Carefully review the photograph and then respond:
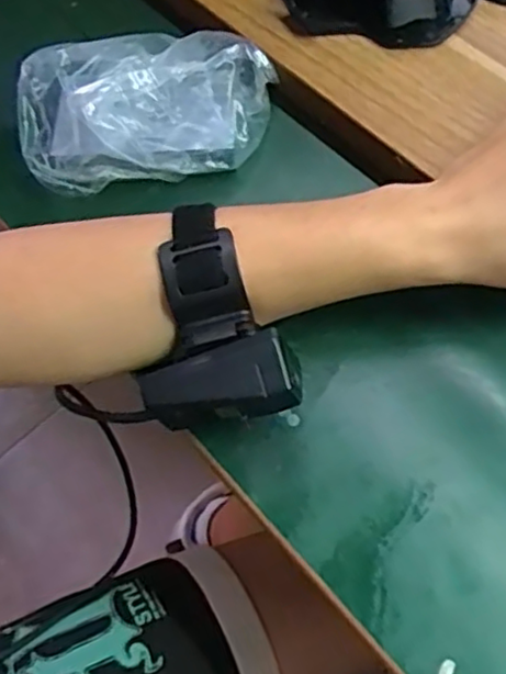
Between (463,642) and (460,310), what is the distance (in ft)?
0.504

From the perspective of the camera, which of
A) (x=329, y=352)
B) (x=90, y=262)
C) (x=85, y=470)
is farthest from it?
(x=85, y=470)

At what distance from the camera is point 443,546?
1.084ft

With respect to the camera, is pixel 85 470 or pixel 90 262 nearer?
pixel 90 262

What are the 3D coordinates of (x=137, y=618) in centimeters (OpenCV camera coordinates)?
(-7.2, 17.5, 47.8)

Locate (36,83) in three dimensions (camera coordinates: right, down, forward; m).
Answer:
(-0.121, -0.142, 0.387)

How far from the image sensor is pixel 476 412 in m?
0.352

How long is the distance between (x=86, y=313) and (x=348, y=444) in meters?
0.140

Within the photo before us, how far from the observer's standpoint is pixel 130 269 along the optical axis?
12.67 inches

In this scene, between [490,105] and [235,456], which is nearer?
[235,456]

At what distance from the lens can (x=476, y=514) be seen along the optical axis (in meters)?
0.336

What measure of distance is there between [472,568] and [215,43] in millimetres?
301

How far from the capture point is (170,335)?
0.337 m

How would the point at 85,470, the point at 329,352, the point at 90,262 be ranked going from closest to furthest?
the point at 90,262 → the point at 329,352 → the point at 85,470

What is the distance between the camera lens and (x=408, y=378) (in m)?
0.362

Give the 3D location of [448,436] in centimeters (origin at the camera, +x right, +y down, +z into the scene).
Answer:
(9.5, 4.7, 34.9)

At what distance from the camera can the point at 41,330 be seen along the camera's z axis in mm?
332

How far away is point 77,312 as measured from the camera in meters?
0.329

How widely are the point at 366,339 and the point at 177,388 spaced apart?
106mm

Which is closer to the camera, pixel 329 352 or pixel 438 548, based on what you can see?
pixel 438 548

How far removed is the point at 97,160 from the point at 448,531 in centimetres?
26.3

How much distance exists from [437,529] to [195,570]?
227mm

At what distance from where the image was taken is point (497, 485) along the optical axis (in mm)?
340
